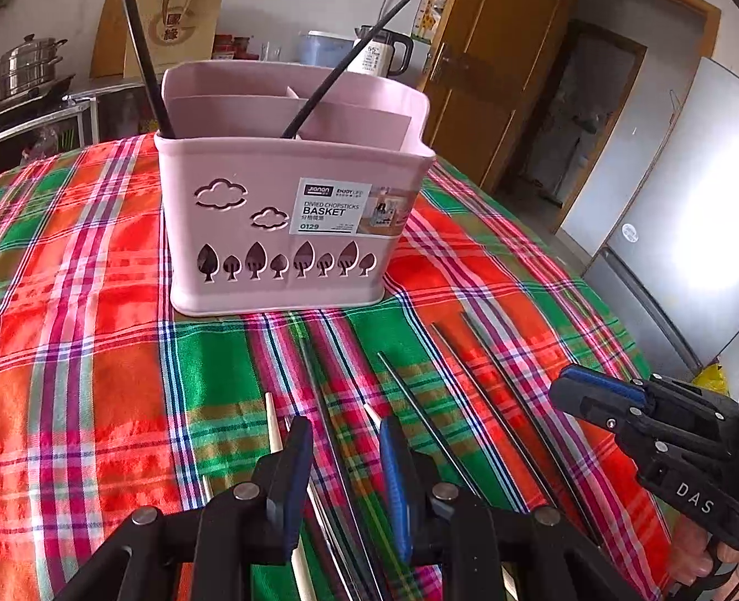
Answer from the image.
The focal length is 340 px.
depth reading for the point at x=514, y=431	18.9 centimetres.
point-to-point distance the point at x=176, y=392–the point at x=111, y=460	5.0 centimetres.
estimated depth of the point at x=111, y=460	11.1 centimetres.
